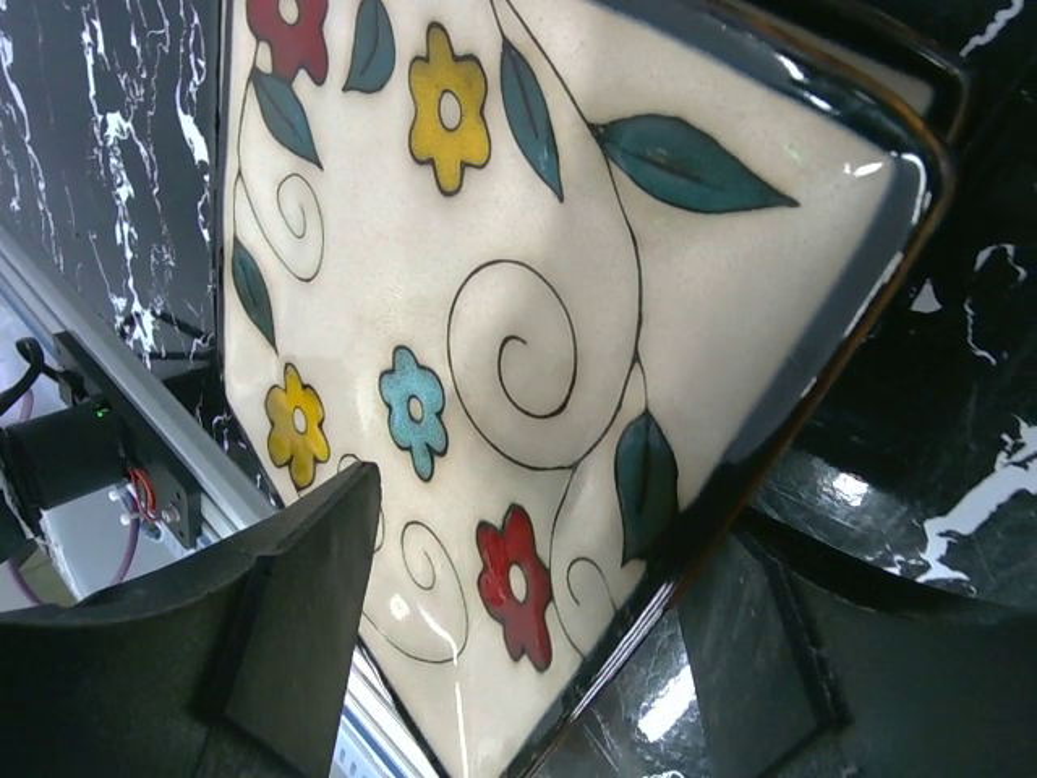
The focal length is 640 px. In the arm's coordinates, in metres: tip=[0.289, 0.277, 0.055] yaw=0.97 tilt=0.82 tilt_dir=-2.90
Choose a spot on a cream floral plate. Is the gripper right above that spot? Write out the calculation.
Cream floral plate: pixel (553, 247)
Spot straight below the gripper: (534, 468)
Offset right in the picture ≈ 0.004 m
Offset up in the picture ≈ 0.052 m
Picture right, in the arm's axes = (cos(yaw), sin(yaw)) = (cos(0.97), sin(0.97)) = (0.565, 0.825)
Picture up, in the arm's axes = (-sin(yaw), cos(yaw)) = (-0.825, 0.565)
Move = offset right · picture right + offset up · picture up = 0.004 · (0.565, 0.825) + 0.052 · (-0.825, 0.565) = (-0.041, 0.033) m
Goal = tip + move = (0.289, 0.277) + (-0.041, 0.033) = (0.248, 0.310) m
Distance to move = √((-0.041)² + 0.033²) = 0.053 m
Lined up (within 0.02 m)? 0.053 ≥ 0.02, so no
